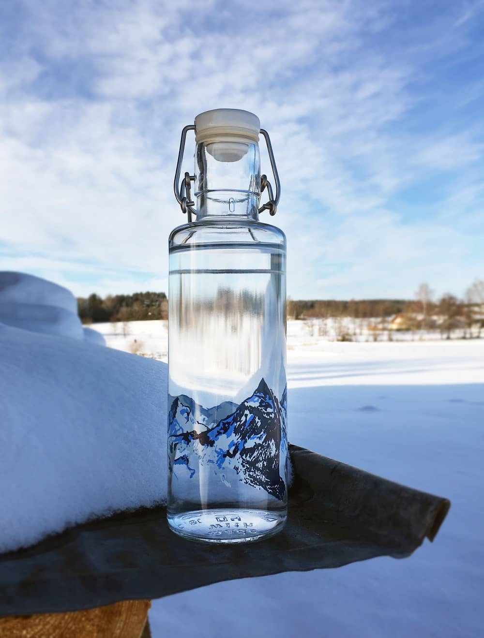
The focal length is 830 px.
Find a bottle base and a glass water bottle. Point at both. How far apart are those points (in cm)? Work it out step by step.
Bottle base: at (227, 524), depth ≈ 45.5 cm
Glass water bottle: at (228, 341), depth ≈ 46.1 cm
Difference in the image plane ≈ 10.0 cm
Depth difference = 46.1 - 45.5 = 0.6 cm
Straight-line distance = sqrt(difference in the image plane^2 + depth difference^2) = sqrt(10.0^2 + 0.6^2) = 10.0 cm
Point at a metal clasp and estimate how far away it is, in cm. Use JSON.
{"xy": [189, 178], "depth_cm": 50.3}
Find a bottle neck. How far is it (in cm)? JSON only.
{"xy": [227, 180], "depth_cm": 47.1}
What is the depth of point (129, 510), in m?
0.48
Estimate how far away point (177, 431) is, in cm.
46.9
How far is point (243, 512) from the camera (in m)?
0.46
